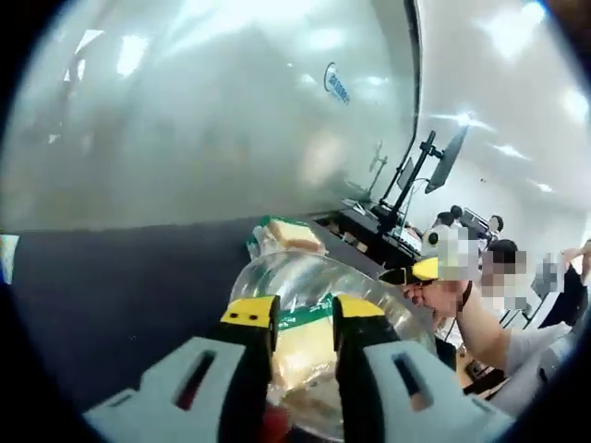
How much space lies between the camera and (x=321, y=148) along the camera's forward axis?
720 mm

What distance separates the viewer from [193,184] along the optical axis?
14.38 inches

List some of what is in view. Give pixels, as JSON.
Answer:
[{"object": "bowl", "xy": [392, 305]}]

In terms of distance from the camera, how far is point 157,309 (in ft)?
0.665

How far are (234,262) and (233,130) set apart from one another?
11.31 inches

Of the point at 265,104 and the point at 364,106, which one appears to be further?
the point at 364,106

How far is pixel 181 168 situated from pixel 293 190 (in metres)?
0.449

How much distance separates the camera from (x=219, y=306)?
0.276m

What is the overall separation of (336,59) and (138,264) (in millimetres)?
752

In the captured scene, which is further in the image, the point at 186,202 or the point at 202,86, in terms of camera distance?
the point at 186,202

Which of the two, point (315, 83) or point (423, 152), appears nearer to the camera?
point (315, 83)

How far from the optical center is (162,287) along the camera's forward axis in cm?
24.4

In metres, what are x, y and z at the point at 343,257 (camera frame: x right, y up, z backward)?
(0.157, -0.149, -0.689)

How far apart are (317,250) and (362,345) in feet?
1.216

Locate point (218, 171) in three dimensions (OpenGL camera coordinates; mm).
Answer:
(-186, 103, -404)

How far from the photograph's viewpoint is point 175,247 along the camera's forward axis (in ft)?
1.127

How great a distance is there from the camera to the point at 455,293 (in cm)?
23.5

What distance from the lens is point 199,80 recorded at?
24.7 centimetres
